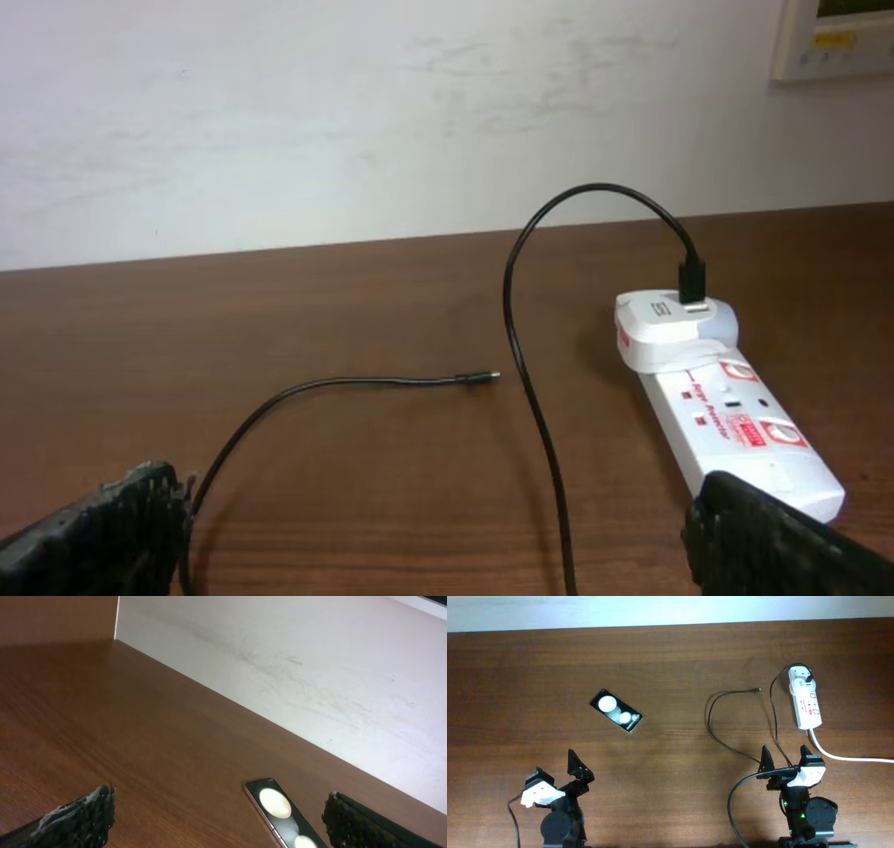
[request] The spot at pixel (364, 756) — depth? A rough figure will do. Reply in plain English.
[reply] Close to 0.58 meters.
[request] The pale wall @ (314, 673) — depth? A rough figure will do. Reply in plain English.
[reply] Close to 0.55 meters.
[request] The spot at pixel (373, 620) — depth? A rough figure will do. Reply in plain English.
[reply] Close to 0.48 meters.
[request] The spot at pixel (345, 712) — depth? A rough figure will do. Reply in plain English.
[reply] Close to 0.56 meters.
[request] The spot at pixel (87, 758) — depth? A rough figure will do. Reply in plain English.
[reply] Close to 0.30 meters.
[request] The spot at pixel (115, 618) — depth? A rough figure will do. Reply in plain English.
[reply] Close to 0.67 meters.
